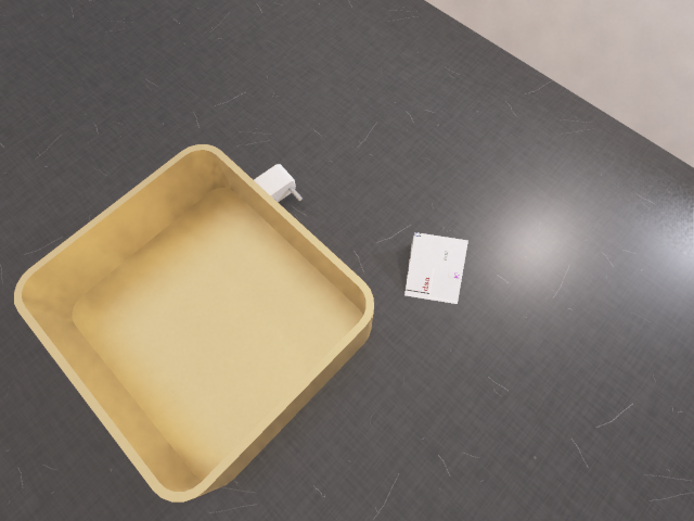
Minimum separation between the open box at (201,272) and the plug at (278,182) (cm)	0.6
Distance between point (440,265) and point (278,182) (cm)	15.4
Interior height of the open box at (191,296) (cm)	5.7
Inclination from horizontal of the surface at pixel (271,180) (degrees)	0
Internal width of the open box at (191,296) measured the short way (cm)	16.8
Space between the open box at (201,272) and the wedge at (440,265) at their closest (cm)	3.3
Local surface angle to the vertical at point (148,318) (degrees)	90
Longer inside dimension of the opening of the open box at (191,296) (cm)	18.7
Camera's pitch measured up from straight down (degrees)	21
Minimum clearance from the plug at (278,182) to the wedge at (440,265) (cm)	10.1
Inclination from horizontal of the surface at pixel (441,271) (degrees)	24
